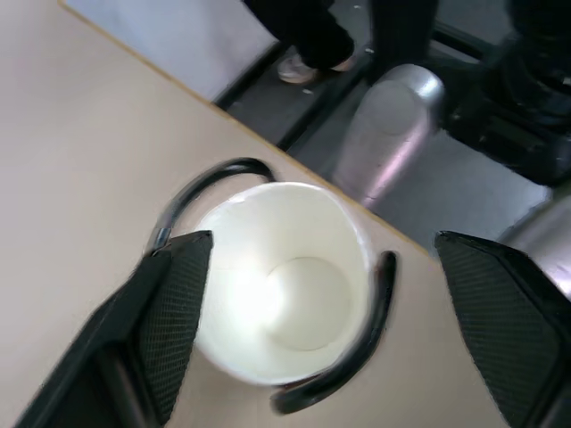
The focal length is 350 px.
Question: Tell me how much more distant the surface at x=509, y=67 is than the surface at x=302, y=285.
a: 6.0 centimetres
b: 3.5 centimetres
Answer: a

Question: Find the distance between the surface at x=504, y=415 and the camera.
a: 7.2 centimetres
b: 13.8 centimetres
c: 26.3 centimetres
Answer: a

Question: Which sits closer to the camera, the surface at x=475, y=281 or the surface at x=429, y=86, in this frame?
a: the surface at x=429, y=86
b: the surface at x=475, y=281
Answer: b

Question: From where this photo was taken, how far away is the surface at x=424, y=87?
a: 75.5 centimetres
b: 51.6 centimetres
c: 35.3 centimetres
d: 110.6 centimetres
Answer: c

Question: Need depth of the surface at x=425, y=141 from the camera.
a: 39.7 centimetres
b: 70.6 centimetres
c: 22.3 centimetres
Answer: a

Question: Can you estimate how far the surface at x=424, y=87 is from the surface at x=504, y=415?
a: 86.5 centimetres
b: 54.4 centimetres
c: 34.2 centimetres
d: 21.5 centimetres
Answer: c

